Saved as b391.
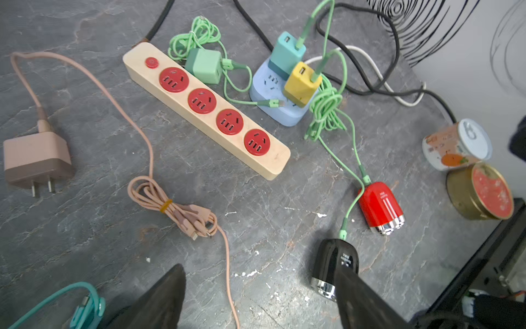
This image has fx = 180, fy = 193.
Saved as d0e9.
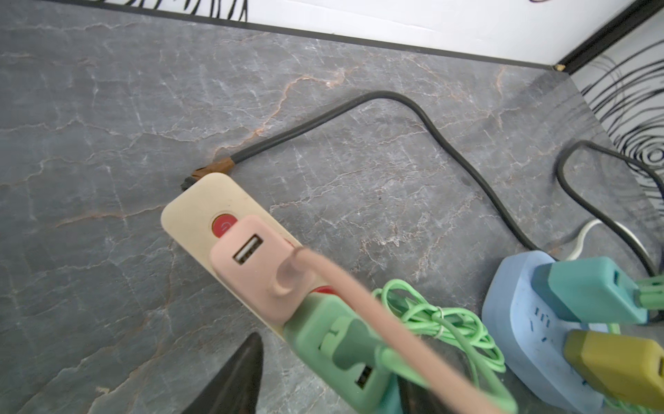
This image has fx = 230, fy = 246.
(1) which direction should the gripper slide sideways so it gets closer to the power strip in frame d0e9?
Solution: right
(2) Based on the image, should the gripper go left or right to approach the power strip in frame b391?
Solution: left
